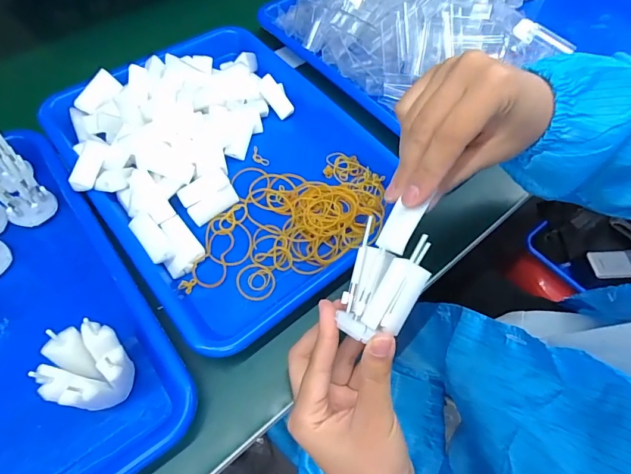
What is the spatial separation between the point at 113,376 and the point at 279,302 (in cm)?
13.2

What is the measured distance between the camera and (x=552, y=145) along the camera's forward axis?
268 mm

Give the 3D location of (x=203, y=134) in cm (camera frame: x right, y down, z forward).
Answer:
(-10.9, -10.0, 39.6)

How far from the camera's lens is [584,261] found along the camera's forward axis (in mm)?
724

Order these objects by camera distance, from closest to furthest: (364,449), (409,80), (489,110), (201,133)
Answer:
1. (489,110)
2. (364,449)
3. (201,133)
4. (409,80)

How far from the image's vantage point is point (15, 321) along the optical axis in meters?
0.320

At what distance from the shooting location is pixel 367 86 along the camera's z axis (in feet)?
1.556

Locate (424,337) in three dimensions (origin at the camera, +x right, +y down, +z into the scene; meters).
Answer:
(0.137, 0.128, 0.515)

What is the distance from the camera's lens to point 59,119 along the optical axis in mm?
404

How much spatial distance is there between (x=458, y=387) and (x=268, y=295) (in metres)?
0.198

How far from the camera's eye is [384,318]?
0.250 m

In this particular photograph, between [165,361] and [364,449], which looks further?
[165,361]

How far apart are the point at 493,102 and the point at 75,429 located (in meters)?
0.341

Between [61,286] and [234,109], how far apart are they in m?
0.230

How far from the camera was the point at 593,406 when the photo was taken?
244 mm

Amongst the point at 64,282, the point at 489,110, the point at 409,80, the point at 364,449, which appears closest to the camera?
the point at 489,110

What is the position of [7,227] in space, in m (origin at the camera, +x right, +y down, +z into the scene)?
(-0.268, -0.008, 0.354)

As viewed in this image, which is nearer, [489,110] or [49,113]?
[489,110]

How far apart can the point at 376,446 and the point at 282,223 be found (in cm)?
20.2

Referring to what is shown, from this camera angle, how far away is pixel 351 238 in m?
0.362

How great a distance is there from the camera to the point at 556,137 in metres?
0.260

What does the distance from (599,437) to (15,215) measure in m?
0.456
